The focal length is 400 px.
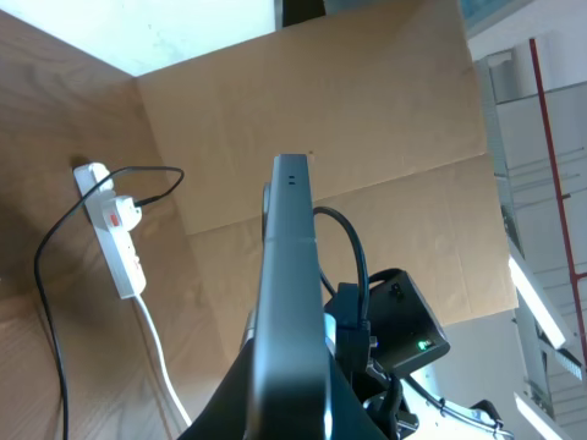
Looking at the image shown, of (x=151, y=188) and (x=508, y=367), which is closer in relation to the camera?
(x=151, y=188)

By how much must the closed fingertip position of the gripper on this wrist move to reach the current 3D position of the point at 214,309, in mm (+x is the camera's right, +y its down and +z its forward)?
(-211, 210, 975)

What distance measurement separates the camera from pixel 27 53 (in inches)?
20.54

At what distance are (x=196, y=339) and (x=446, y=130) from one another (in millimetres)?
769

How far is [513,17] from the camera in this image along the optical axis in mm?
2105

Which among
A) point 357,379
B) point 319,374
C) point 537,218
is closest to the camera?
point 319,374

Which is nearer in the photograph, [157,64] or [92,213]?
[92,213]

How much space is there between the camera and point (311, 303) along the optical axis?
0.252 feet

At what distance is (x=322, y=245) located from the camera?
3.368 ft

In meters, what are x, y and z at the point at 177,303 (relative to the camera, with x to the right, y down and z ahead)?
(-0.244, 0.177, 0.830)

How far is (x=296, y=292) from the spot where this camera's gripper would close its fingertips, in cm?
2.5

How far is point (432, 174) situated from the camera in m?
0.995

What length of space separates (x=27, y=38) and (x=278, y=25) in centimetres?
54.0

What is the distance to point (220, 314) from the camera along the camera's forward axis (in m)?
1.072

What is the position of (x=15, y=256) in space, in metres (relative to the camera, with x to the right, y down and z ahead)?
(-0.289, 0.038, 0.400)

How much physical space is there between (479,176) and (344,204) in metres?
0.341

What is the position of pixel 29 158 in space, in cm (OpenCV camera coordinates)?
(-31.9, -7.4, 46.7)

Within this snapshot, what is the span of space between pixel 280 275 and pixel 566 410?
4750mm

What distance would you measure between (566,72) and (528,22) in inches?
31.85

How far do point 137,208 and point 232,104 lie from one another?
45.5 cm

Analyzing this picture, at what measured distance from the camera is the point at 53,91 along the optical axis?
0.564m

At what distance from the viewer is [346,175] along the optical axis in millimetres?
998

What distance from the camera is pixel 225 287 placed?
3.476ft

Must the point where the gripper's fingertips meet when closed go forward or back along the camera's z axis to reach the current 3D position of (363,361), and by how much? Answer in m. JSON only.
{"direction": "forward", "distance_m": 0.170}

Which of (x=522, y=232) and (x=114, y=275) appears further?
(x=522, y=232)

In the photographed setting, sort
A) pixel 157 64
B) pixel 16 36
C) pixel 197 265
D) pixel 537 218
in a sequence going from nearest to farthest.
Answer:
pixel 16 36 → pixel 157 64 → pixel 197 265 → pixel 537 218

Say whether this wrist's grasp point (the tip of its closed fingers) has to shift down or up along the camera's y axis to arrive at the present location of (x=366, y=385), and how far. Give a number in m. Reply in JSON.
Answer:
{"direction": "down", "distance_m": 0.088}
